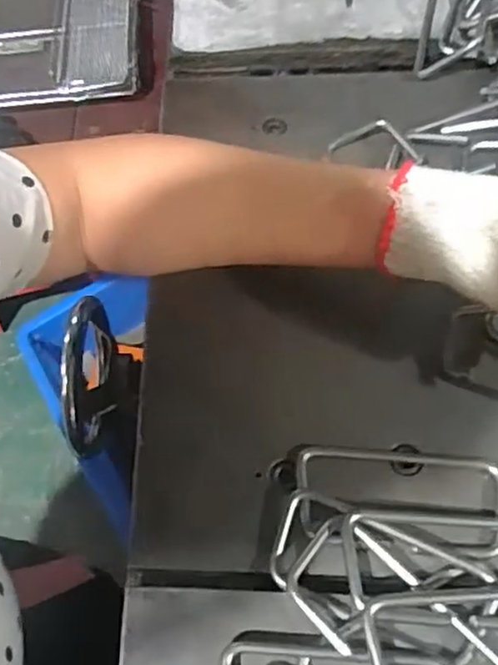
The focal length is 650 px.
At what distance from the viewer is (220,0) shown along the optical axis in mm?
536

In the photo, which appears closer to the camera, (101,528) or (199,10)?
(199,10)

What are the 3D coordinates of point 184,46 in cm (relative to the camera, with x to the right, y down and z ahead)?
(-5.2, -22.4, 51.4)

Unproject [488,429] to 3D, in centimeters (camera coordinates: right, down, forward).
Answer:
(12.8, 5.3, 37.1)

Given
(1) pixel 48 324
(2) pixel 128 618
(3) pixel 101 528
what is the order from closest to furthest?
(2) pixel 128 618, (1) pixel 48 324, (3) pixel 101 528

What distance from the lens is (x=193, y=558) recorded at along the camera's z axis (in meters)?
0.334

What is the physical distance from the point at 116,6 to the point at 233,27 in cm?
45.6

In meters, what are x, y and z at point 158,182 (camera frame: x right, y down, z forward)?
(-0.053, -0.086, 0.372)

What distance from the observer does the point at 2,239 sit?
0.338 m

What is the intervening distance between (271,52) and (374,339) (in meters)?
0.257

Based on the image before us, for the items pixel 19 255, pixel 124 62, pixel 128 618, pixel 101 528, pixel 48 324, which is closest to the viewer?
pixel 128 618

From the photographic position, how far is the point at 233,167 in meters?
0.360

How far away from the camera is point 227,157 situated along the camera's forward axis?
0.367m

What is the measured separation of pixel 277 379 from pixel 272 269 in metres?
0.067

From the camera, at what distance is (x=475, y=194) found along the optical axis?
31.1 cm

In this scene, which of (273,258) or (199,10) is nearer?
(273,258)

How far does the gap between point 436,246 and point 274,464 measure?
0.457ft

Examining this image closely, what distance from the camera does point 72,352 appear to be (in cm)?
55.2

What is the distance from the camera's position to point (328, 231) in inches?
13.77

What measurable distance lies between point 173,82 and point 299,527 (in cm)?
34.6

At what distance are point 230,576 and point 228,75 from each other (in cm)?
37.0

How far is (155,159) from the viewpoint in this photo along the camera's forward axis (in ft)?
1.246

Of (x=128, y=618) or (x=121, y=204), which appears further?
(x=121, y=204)
